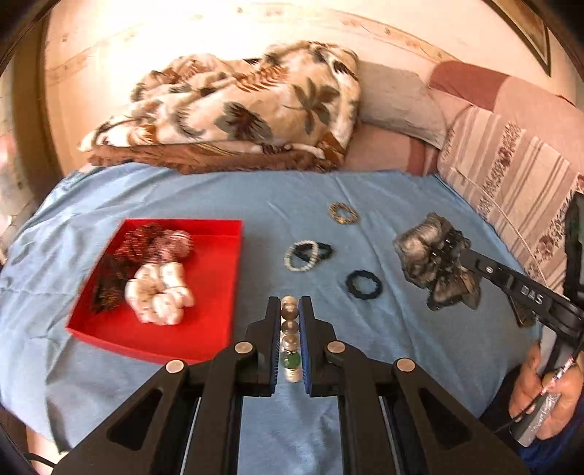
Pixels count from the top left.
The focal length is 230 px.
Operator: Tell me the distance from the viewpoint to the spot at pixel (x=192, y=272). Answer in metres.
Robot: Around 0.310 metres.
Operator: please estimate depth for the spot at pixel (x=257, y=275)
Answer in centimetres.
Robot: Depth: 32.6 centimetres.
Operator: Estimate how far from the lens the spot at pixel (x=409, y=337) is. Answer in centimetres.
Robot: It's 26.0 centimetres away.
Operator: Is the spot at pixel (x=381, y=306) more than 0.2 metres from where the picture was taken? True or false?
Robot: true
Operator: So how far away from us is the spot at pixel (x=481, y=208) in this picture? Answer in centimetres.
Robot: The camera is 49.2 centimetres from the spot at pixel (x=481, y=208).
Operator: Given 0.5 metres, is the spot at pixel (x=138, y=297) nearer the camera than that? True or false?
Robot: true
